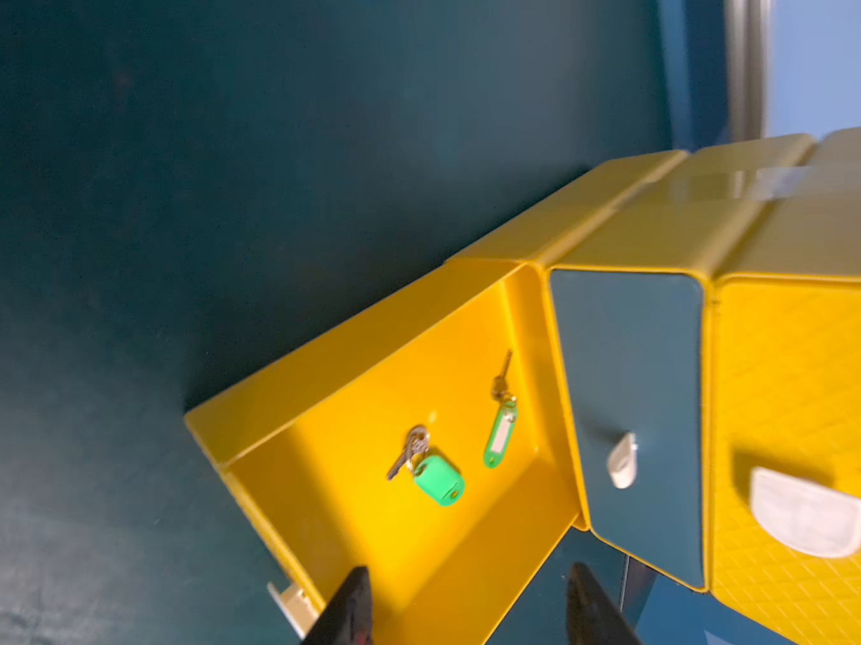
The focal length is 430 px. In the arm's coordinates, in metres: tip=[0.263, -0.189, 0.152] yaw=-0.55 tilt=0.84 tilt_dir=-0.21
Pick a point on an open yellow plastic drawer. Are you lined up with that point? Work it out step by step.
Open yellow plastic drawer: at (344, 378)
Where the gripper would land, going straight down: (245, 392)
Error right in the picture ~ 0.016 m
Error up in the picture ~ 0.017 m
Picture right, in the arm's axes = (cos(yaw), sin(yaw)) = (cos(-0.55), sin(-0.55)) = (0.853, -0.523)
Picture up, in the arm's axes = (-sin(yaw), cos(yaw)) = (0.523, 0.853)
Move = error right * picture right + error up * picture up = 0.016 * (0.853, -0.523) + 0.017 * (0.523, 0.853) = (0.023, 0.006) m
New position = tip + move = (0.263, -0.189) + (0.023, 0.006) = (0.286, -0.183) m
Distance to move = sqrt(0.023**2 + 0.006**2) = 0.024 m
Lined up (within 0.02 m)? 0.024 >= 0.02, so no
